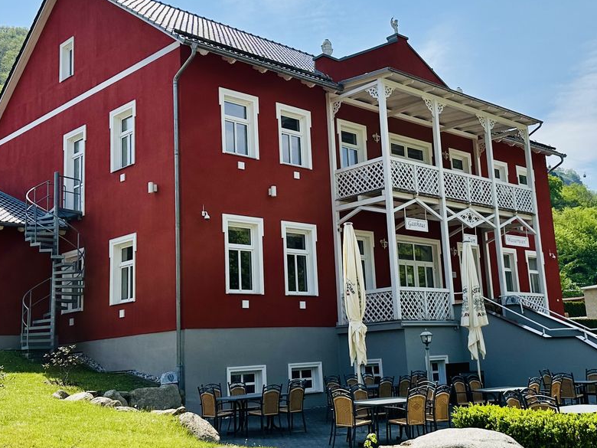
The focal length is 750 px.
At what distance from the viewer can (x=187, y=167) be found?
17.1 meters

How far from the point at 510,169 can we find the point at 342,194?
10.2 metres

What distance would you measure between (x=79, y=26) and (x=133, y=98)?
161 inches

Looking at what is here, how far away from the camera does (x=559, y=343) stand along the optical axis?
61.2 feet

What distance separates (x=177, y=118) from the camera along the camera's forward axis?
17.1 meters

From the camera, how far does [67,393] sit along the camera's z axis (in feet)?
48.5

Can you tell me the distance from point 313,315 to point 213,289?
309 centimetres

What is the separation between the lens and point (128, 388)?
16021 millimetres

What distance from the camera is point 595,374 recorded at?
57.5 feet

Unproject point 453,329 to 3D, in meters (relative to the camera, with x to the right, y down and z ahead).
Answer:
(4.04, 2.74, 19.59)

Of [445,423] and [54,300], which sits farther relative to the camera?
[54,300]

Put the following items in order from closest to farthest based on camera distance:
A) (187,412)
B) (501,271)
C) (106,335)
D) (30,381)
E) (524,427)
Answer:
(524,427) → (187,412) → (30,381) → (106,335) → (501,271)

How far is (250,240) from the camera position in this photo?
18296 millimetres

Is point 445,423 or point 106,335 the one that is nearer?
point 445,423

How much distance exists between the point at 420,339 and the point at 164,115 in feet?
26.7

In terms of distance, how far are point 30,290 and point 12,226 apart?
1.72 meters

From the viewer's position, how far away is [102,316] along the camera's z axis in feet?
61.6

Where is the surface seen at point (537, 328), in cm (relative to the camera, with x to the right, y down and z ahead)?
(666, 289, 2087)

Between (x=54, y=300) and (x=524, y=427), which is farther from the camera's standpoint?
(x=54, y=300)

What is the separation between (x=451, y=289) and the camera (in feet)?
64.7

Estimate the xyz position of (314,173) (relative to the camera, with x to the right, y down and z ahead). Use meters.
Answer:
(0.44, -1.34, 19.89)

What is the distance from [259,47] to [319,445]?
42.9 ft

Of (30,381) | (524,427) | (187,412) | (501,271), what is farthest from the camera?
(501,271)
